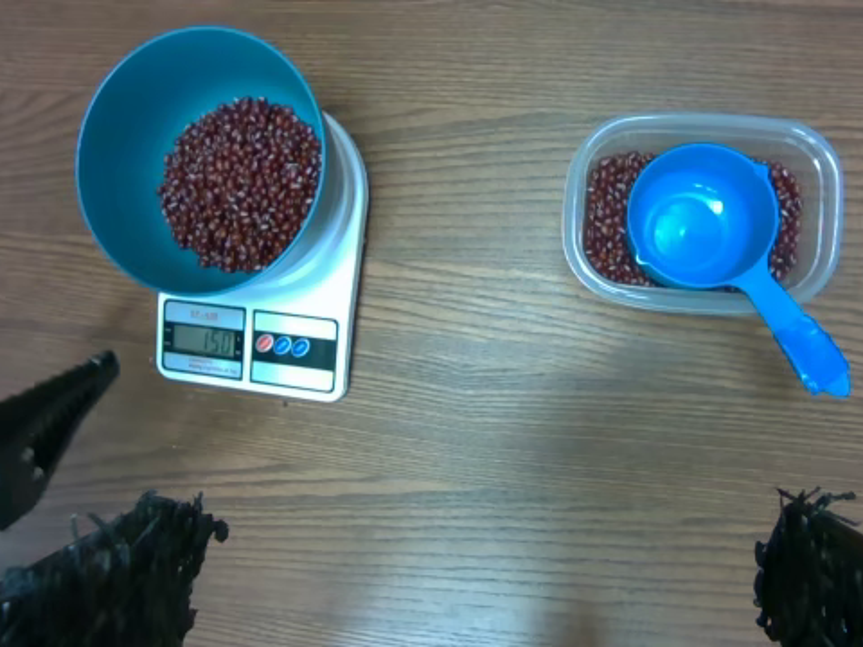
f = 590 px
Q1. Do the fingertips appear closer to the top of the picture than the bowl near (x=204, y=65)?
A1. no

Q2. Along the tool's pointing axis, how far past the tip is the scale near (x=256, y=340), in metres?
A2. 0.317 metres

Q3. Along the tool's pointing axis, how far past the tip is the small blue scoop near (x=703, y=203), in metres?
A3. 0.316 metres

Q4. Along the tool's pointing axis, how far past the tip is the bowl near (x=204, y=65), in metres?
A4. 0.347 metres

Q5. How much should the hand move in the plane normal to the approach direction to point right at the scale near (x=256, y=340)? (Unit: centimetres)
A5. 17.7 centimetres to the left; 12.4 centimetres down

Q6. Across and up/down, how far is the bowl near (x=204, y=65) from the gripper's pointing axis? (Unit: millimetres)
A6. 192 millimetres to the left; 66 millimetres up

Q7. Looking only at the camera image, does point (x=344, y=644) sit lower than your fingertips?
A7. yes

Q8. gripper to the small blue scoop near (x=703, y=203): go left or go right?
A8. right

